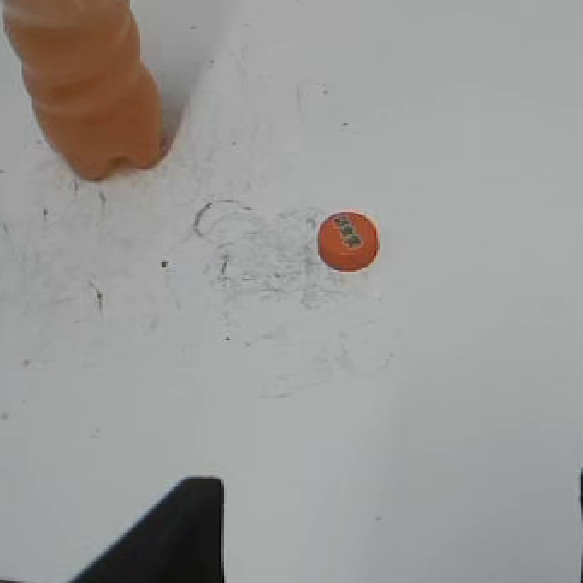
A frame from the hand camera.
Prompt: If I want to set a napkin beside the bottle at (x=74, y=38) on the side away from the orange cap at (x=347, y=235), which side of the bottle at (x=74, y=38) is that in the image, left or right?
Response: left

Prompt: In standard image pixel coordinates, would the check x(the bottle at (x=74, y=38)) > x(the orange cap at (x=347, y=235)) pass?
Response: no

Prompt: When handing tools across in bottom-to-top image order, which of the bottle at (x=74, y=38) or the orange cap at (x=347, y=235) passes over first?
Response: the orange cap

